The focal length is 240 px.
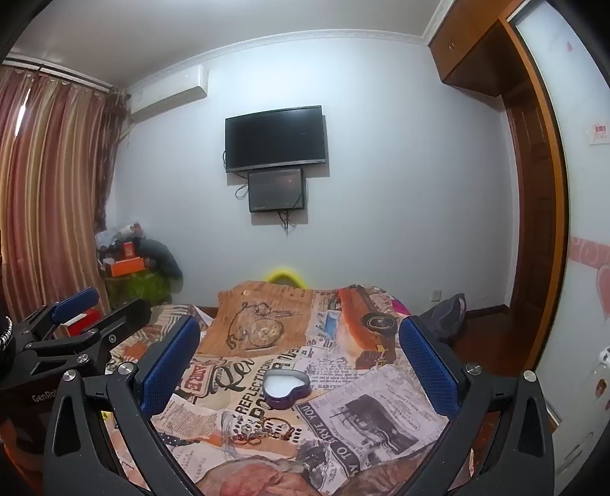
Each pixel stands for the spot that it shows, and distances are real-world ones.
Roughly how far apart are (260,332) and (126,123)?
2510 millimetres

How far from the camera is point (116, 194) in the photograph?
184.4 cm

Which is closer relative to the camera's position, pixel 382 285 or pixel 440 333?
pixel 440 333

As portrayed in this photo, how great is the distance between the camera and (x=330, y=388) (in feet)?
1.450

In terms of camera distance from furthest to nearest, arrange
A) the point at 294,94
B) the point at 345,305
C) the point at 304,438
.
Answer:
the point at 294,94
the point at 345,305
the point at 304,438

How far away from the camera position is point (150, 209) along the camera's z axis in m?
1.817

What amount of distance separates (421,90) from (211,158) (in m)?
1.801

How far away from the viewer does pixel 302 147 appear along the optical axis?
151.4 centimetres

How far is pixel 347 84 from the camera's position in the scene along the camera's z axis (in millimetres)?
1449

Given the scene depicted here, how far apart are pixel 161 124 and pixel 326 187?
163.3cm

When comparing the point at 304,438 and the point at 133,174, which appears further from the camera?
the point at 133,174

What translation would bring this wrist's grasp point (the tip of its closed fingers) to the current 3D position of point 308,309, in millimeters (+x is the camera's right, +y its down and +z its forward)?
(46, 190, 800)

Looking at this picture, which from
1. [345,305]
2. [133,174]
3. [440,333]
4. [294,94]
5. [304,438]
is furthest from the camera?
[133,174]

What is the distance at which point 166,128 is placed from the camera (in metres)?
1.687

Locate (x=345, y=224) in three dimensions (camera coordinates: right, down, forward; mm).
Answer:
(343, -194, 1634)

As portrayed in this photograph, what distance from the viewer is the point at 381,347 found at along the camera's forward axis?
72.6 cm

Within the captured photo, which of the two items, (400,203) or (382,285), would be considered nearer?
(400,203)

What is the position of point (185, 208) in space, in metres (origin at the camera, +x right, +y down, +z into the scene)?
(-0.914, -0.365, 1.772)

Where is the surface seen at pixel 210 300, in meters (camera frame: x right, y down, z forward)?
(-0.723, 0.403, 1.874)

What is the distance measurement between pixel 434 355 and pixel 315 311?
2.778 feet

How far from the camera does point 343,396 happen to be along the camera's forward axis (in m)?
0.407

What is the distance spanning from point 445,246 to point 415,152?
0.745m

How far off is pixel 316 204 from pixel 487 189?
1.450 metres

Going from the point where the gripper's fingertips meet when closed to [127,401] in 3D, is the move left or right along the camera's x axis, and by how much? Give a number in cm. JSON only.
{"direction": "left", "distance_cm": 5.8}

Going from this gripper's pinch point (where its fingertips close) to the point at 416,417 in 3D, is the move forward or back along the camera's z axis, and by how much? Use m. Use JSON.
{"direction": "forward", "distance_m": 0.175}

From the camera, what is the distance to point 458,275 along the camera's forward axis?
1.578 metres

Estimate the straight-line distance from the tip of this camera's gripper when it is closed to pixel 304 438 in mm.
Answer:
319
